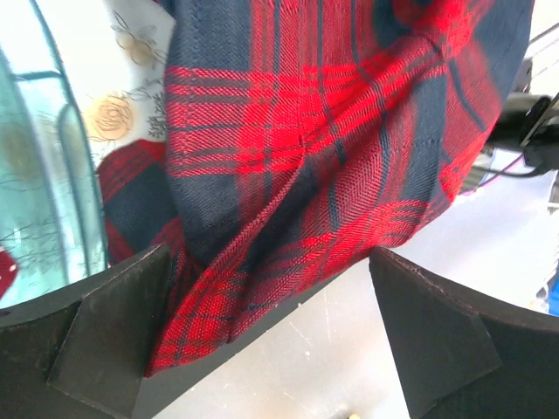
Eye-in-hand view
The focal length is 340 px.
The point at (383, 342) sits 0.474 meters from the camera.
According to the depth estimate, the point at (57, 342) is 0.073 meters from the camera.
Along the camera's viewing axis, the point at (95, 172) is 0.209 meters out.
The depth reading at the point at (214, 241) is 0.129 meters.
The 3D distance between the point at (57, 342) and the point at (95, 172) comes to 0.158 meters.
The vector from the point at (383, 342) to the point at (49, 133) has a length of 0.458 meters.
